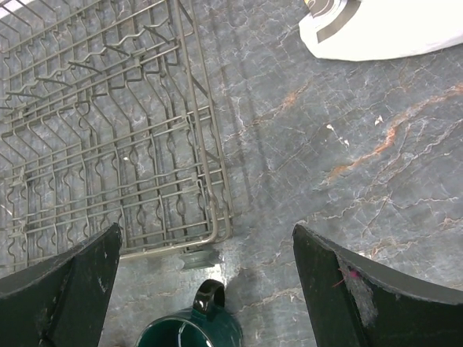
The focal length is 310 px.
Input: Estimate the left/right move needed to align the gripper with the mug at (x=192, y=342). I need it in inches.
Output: 0.7 to the left
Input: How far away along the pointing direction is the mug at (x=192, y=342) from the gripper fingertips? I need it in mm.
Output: 9
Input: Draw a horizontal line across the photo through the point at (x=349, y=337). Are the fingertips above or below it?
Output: above
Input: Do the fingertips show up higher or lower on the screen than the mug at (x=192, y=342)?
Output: higher
